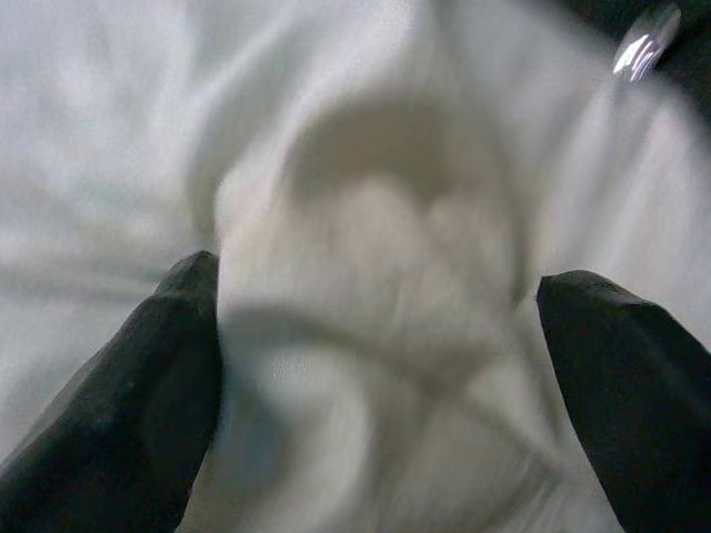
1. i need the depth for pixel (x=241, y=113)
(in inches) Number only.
3.3
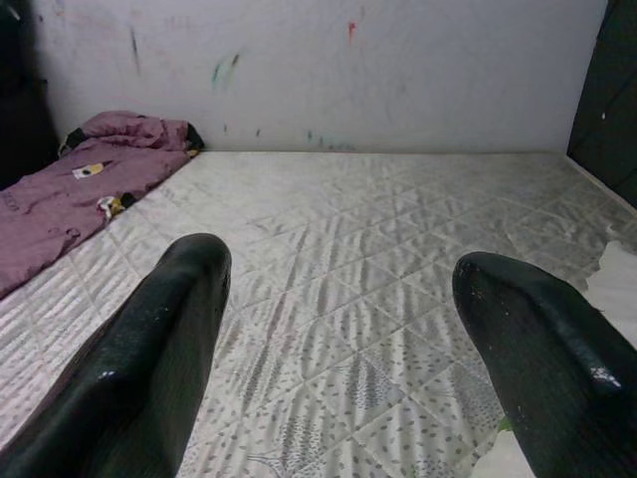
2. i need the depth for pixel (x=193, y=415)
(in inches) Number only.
3.2
